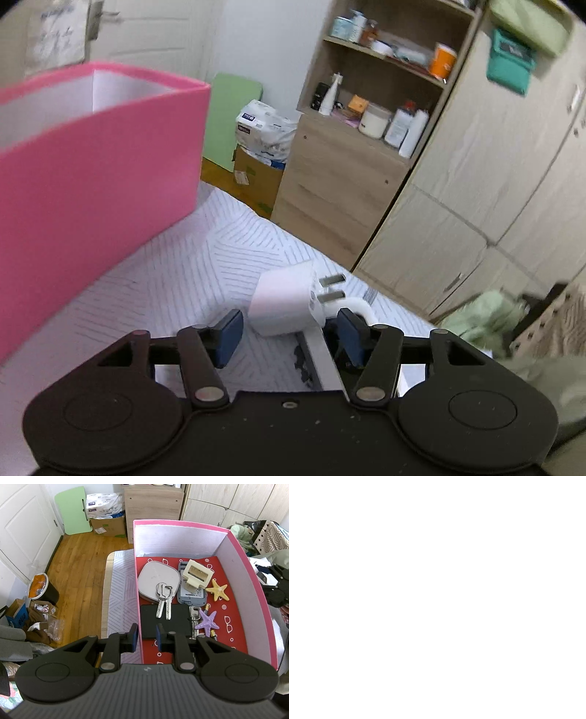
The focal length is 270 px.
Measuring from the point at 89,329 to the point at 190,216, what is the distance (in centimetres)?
12.4

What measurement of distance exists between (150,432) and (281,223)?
1260 millimetres

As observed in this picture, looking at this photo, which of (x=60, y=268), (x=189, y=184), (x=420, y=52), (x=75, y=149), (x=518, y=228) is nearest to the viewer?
(x=75, y=149)

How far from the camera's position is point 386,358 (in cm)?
7.3

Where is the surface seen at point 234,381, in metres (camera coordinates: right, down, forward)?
(-0.031, 0.071, 0.139)

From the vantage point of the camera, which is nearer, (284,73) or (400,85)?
(400,85)

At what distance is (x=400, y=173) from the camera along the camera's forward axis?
2.845 ft

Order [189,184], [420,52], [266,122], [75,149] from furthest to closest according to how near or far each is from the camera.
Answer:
[266,122]
[420,52]
[189,184]
[75,149]

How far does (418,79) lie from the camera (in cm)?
84.1

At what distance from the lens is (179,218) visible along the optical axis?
20.6cm

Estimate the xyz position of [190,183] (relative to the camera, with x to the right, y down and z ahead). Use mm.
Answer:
(-73, -52, 189)

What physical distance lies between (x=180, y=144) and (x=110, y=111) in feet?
0.206

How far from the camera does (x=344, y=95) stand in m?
0.997

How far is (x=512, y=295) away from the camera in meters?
0.765

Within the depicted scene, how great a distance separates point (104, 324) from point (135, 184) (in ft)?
0.284

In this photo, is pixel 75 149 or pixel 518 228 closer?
pixel 75 149

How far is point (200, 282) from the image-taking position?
18.1 centimetres

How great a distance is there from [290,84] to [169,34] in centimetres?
73.7

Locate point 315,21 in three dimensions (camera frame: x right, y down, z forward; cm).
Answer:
(12.6, -112.3, 95.8)

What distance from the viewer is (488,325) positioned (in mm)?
752

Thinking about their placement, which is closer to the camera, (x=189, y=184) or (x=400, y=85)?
(x=189, y=184)

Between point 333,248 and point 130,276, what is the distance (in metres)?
1.073

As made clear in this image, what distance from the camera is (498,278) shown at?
2.627ft
